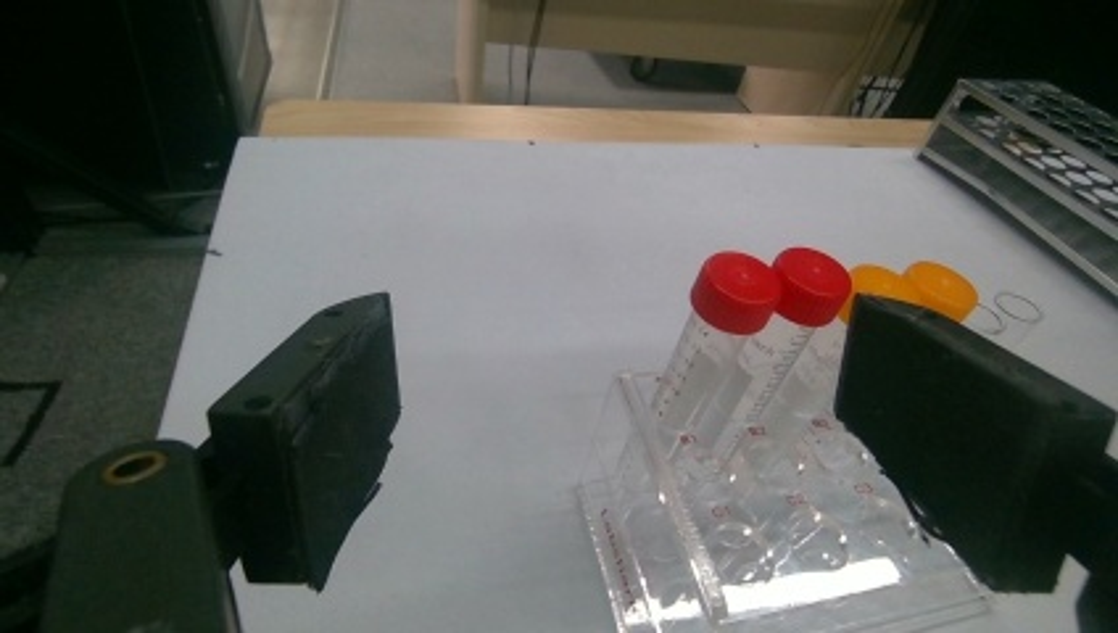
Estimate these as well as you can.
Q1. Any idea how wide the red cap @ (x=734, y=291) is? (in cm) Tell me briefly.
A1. A grasp on the red cap @ (x=734, y=291) requires a jaw opening of about 2.0cm.

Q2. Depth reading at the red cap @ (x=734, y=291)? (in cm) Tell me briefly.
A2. In this image, the depth of the red cap @ (x=734, y=291) is roughly 14.2cm.

